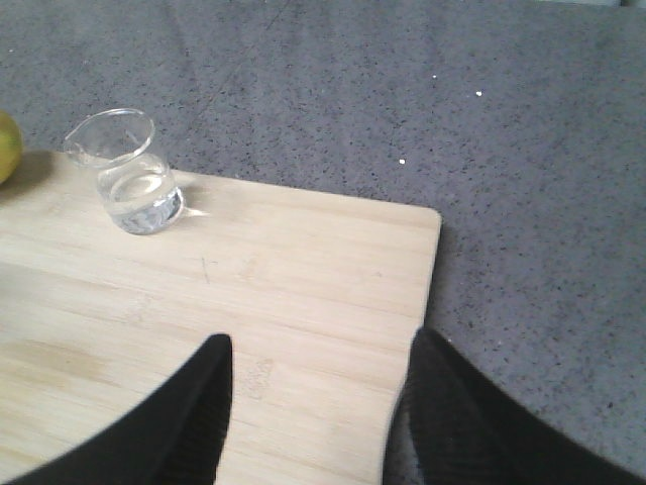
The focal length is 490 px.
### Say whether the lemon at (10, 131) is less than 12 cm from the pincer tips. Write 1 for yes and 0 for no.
0

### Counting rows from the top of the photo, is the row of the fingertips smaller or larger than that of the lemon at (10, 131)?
larger

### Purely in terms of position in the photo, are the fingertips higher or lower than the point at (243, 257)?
lower

